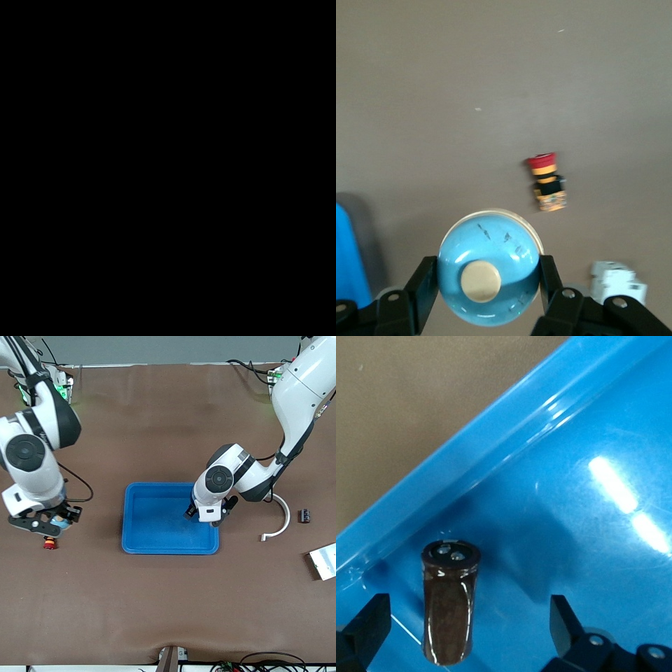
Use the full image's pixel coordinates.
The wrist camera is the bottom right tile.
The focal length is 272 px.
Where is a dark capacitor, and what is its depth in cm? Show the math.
Location: (449, 601)
Opposite edges: (424, 603), (474, 603)
Apparent size = 474 - 424 = 50 px
Actual size ≈ 2.4 cm
Depth = focal length · actual size / apparent size = 272 · 2.4 / 50 = 13.1 cm
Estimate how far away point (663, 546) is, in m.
0.141
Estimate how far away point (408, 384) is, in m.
0.128
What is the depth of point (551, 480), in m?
0.134
